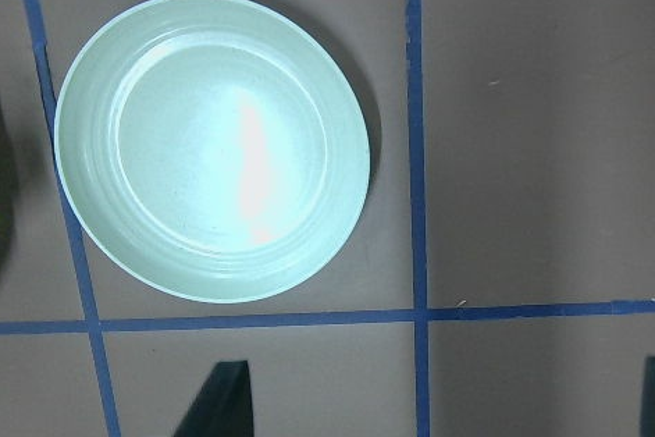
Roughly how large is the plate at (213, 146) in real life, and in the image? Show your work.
Real size: about 19.9 cm
Edge pixels: (96, 33), (326, 263)
Size in the image = sqrt((326 - 96)^2 + (263 - 33)^2) = 325 px
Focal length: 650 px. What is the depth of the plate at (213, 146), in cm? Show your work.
Depth = focal length * real size / size in the image = 650 * 19.9 / 325 = 39.8 cm
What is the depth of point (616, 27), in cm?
40.8
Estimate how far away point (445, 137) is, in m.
0.43
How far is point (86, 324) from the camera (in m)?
0.47
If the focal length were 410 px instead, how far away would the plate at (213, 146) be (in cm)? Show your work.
Depth = focal length * real size / size in the image = 410 * 19.9 / 325 = 25.1 cm
